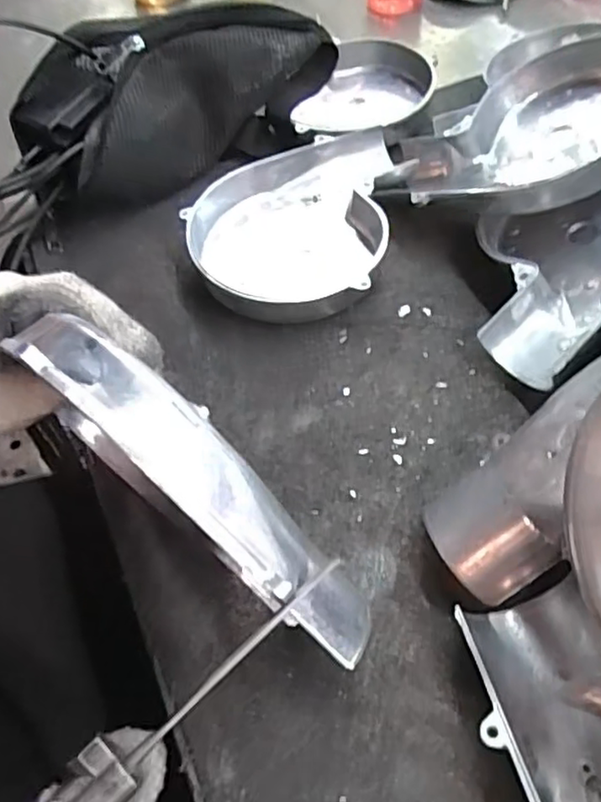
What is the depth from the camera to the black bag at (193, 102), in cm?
52.5
